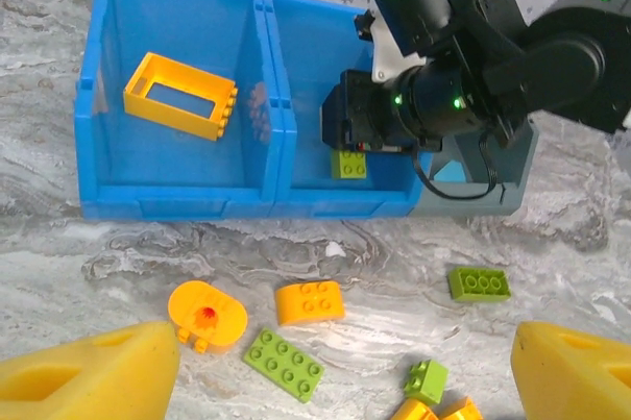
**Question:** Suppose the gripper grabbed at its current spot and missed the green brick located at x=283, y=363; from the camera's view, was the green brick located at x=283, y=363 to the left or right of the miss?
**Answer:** left

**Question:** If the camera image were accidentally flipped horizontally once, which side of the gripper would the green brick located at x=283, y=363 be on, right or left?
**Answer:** right

